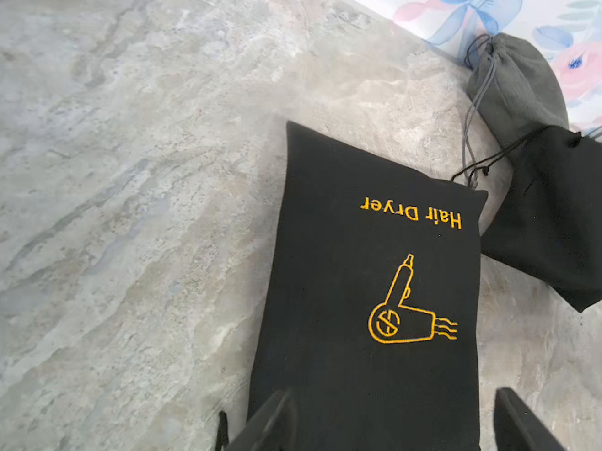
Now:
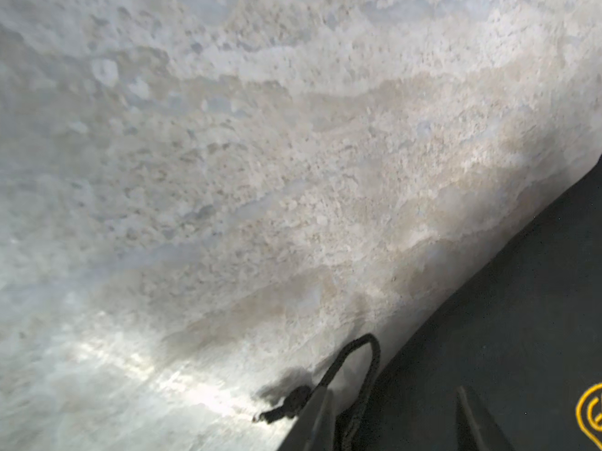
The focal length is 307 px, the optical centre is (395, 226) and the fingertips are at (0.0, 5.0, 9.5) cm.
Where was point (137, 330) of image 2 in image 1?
out of view
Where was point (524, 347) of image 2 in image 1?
[312, 337]
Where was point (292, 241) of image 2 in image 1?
[133, 409]
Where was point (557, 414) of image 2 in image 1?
[362, 351]
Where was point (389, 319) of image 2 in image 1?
[239, 391]
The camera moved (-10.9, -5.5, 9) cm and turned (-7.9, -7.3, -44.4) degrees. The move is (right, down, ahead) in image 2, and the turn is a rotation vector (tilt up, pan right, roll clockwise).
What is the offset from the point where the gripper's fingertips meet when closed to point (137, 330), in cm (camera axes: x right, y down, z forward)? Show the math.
In image 1: out of view, so can't triangulate
Depth by eye ≈ 9.4 cm
Right of the camera ≈ -7.9 cm
Down from the camera ≈ 3.0 cm
From the fingertips = (right, down, depth) - fingertips = (-7.9, 3.0, 9.4) - (0.0, 5.0, 9.5) = (-7.9, -2.0, -0.1) cm
Between the fingers? no
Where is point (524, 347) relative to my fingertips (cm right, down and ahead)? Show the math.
In image 1: (312, 337)
Lens distortion: small
Corrected for the turn = (312, 337) rotated by (7.9, 7.3, 44.4) degrees = (316, 223)
Shift in x = 316 - 524 = -208 px
Pixels from centre = 316 - 395 = -79 px
Depth = (focal length * move right - pixels from centre * move ahead) / shift = (307 * (-10.9) - (-79) * 9) / (-208) = (-3346.3 - (-711)) / (-208) = -2635.3 / (-208) = 12.7 cm
Right of the camera ≈ 5.3 cm
Down from the camera ≈ 4.7 cm
From the fingertips = (right, down, depth) - fingertips = (5.3, 4.7, 12.7) - (0.0, 5.0, 9.5) = (5.3, -0.3, 3.2) cm
Between the fingers? no
